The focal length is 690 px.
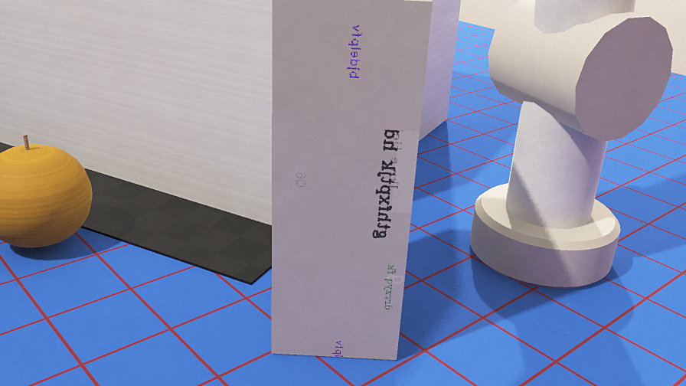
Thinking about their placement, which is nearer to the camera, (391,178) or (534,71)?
(391,178)

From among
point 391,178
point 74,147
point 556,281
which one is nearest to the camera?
point 391,178

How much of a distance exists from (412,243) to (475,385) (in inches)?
5.78

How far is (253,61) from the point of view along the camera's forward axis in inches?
17.78

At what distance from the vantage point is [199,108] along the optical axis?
0.489 m

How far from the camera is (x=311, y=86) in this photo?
1.000 feet

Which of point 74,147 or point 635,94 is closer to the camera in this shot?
point 635,94

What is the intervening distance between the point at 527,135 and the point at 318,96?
17.8 centimetres

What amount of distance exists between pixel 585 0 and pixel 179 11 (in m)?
0.260

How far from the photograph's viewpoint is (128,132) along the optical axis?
0.532 metres

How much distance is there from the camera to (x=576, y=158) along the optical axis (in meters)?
0.420

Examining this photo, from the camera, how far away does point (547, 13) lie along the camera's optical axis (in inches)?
15.55

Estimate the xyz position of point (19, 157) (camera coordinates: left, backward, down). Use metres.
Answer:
(0.202, -0.428, -0.022)

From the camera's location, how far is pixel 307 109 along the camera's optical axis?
30.9 centimetres

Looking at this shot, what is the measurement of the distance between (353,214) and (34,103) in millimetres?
366

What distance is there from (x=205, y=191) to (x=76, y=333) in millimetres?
165

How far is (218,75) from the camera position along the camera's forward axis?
47.0 centimetres

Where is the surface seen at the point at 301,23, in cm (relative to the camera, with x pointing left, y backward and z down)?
(1.8, -29.3, -7.2)

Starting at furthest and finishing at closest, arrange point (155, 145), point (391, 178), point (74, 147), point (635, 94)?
1. point (74, 147)
2. point (155, 145)
3. point (635, 94)
4. point (391, 178)

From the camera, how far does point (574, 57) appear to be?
1.239 feet

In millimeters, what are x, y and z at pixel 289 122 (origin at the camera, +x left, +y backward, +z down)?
(25, -312, -32)

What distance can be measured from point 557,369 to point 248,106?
0.842 feet

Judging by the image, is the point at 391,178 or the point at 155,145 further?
the point at 155,145
